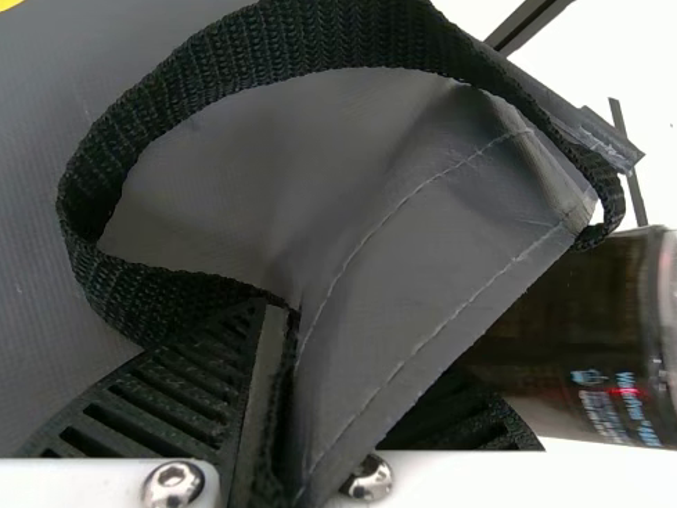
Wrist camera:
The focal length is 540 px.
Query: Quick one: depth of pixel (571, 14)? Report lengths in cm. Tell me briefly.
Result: In camera coordinates, pixel (571, 14) has a depth of 46 cm.
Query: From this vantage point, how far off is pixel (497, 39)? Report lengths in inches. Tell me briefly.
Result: In this image, the depth of pixel (497, 39) is roughly 19 in.
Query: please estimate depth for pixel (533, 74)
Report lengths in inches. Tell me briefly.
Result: Looking through the camera, pixel (533, 74) is about 21 in away.
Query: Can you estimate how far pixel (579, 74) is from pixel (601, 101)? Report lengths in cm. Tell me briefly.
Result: The actual distance between pixel (601, 101) and pixel (579, 74) is close to 5 cm.
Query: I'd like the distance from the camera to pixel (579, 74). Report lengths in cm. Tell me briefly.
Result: Relative to the camera, pixel (579, 74) sits at a depth of 55 cm.
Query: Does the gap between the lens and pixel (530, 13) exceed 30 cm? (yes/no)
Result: yes
